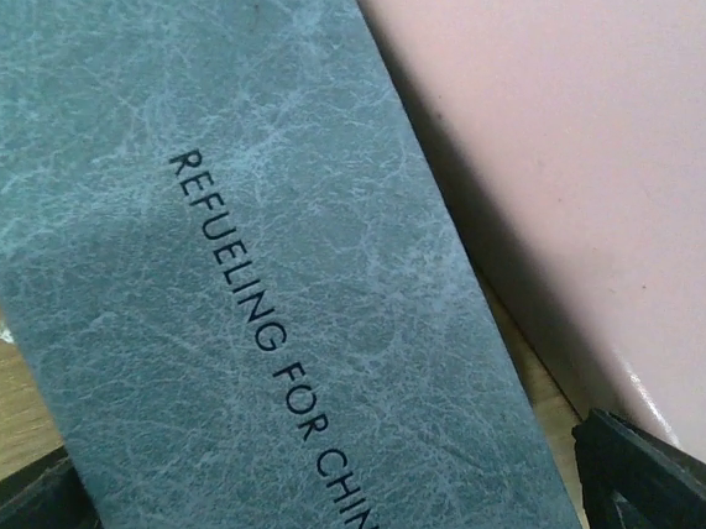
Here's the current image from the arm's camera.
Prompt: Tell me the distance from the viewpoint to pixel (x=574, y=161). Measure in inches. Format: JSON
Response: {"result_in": 3.1}

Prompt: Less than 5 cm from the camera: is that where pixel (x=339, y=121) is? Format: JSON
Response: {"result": false}

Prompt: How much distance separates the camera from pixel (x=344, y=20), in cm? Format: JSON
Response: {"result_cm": 8.0}

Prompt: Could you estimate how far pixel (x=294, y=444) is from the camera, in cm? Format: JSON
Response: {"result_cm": 7.1}

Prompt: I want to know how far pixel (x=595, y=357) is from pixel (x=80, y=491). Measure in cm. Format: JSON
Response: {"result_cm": 8.5}

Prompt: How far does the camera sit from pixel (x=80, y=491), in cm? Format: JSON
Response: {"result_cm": 6.9}

